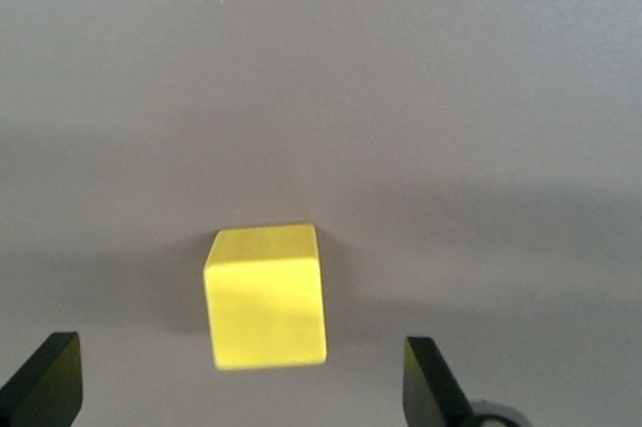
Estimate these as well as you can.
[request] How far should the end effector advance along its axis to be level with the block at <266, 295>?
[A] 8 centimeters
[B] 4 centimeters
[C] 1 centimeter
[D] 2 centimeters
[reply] A
